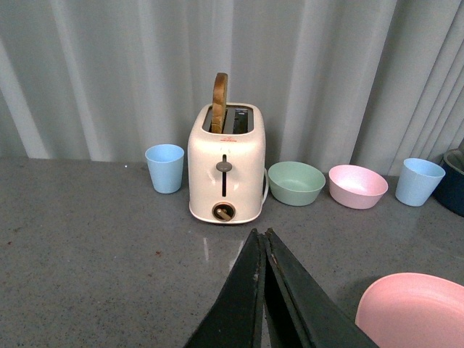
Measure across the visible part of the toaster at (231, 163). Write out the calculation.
True size ≈ 12.3 cm
Edge pixels: (188, 165), (264, 162)
Apparent size = sqrt((264 - 188)^2 + (165 - 162)^2) = 76 px
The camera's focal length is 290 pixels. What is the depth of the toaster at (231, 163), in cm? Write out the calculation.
Distance = focal length * true size / apparent size = 290 * 12.3 / 76 = 46.9 cm
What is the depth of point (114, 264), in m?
0.441
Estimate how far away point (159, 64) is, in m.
0.575
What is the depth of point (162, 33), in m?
0.550
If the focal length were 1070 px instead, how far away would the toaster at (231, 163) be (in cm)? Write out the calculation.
Distance = focal length * true size / apparent size = 1070 * 12.3 / 76 = 173.2 cm
